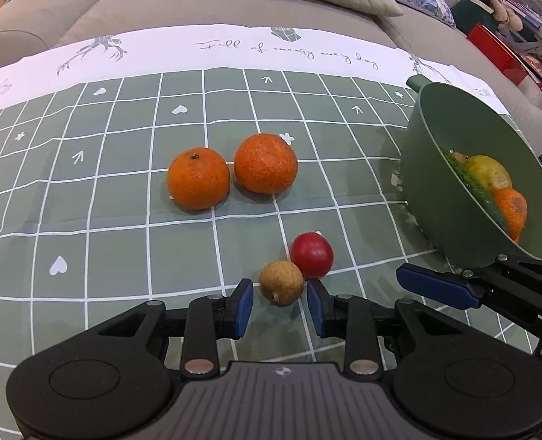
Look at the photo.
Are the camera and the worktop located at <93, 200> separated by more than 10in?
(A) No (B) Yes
A
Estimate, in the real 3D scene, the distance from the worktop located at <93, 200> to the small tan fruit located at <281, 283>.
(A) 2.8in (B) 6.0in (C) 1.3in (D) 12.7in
B
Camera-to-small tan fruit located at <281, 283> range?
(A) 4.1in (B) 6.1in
B
